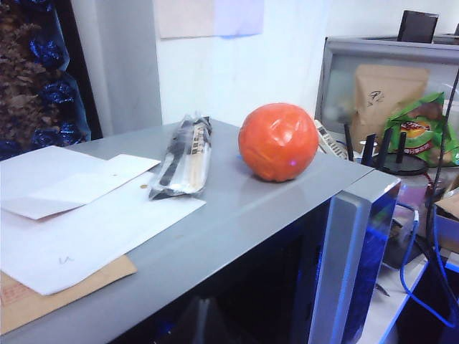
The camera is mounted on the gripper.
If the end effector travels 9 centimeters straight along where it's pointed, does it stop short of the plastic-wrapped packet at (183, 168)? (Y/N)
Y

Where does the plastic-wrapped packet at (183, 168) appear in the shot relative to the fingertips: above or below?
above

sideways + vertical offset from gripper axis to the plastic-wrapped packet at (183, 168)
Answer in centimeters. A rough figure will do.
4 left, then 7 down

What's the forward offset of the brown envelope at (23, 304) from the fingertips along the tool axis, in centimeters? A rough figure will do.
5

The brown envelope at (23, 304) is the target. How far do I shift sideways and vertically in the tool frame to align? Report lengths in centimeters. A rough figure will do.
10 left, then 6 down

